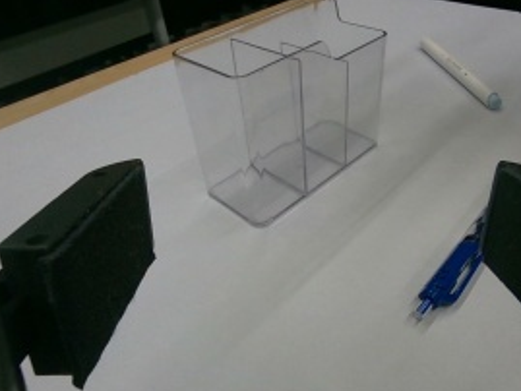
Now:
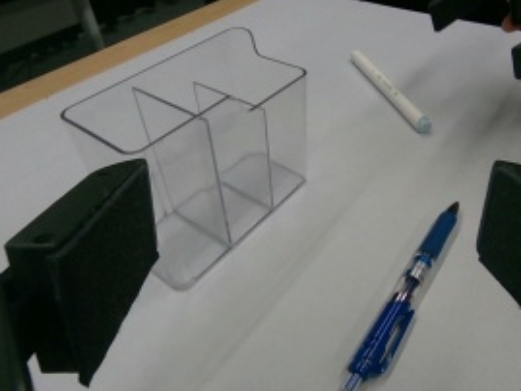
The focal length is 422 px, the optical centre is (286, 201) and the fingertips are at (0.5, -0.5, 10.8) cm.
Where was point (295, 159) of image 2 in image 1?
[368, 126]
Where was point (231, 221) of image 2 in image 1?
[308, 172]
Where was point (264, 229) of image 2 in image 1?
[337, 182]
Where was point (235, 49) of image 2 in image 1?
[319, 15]
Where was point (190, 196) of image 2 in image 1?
[271, 150]
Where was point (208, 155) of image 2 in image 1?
[295, 96]
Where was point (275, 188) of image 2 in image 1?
[349, 149]
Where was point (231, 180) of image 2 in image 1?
[308, 141]
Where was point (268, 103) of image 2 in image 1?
[350, 56]
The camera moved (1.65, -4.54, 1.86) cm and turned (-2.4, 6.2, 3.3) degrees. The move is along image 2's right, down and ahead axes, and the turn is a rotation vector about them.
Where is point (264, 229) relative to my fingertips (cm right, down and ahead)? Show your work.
Same point in image 1: (337, 182)
Lens distortion: small
Without the rotation = (337, 182) rotated by (2.4, -6.2, -3.3) degrees = (290, 163)
Disparity in y = 163 - 229 = -66 px
Pixels from centre = 163 - 201 = -38 px
Depth = (focal length · move down - pixels from centre · move ahead) / disparity = (422 · (-4.54) - (-38) · 1.86) / (-66) = (-1915.88 - (-70.68)) / (-66) = -1845.2 / (-66) = 28.0 cm
Right of the camera = (x - centre x) · depth / focal length = (264 - 286) · 28.0 / 422 = -1.5 cm
Down from the camera = (y - centre y) · depth / focal length = (229 - 201) · 28.0 / 422 = 1.9 cm
Offset = (right, down, depth) - fingertips = (-1.5, 1.9, 28.0) - (0.5, -0.5, 10.8) = (-2.0, 2.4, 17.2) cm
Would closing now pinch that exact spot? no
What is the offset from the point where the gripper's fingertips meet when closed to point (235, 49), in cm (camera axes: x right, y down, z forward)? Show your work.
Same point in image 1: (319, 15)
Lens distortion: small
Without the rotation = (319, 15) rotated by (2.4, -6.2, -3.3) degrees = (262, -7)
Disparity in y = -7 - 49 = -56 px
Pixels from centre = -7 - 201 = -208 px
Depth = (focal length · move down - pixels from centre · move ahead) / disparity = (422 · (-4.54) - (-208) · 1.86) / (-56) = (-1915.88 - (-386.88)) / (-56) = -1529 / (-56) = 27.3 cm
Right of the camera = (x - centre x) · depth / focal length = (235 - 286) · 27.3 / 422 = -3.3 cm
Down from the camera = (y - centre y) · depth / focal length = (49 - 201) · 27.3 / 422 = -9.8 cm
Offset = (right, down, depth) - fingertips = (-3.3, -9.8, 27.3) - (0.5, -0.5, 10.8) = (-3.8, -9.3, 16.5) cm
Would closing now pinch that exact spot? no
